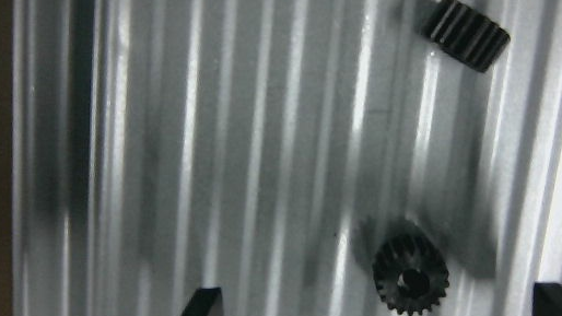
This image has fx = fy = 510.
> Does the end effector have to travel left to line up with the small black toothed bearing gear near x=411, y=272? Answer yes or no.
no
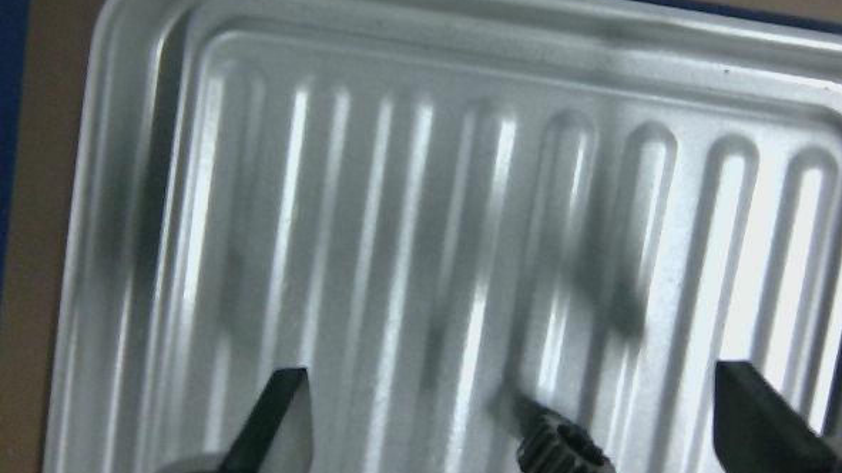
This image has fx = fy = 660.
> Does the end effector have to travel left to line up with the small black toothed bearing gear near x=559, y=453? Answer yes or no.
no
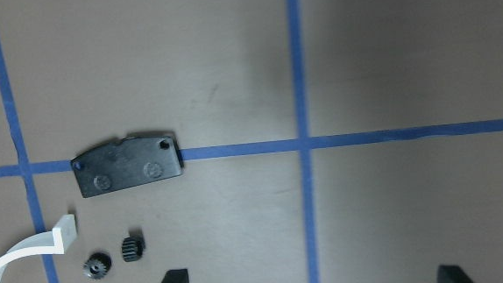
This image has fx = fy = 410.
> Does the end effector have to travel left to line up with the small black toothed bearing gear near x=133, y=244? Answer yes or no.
yes
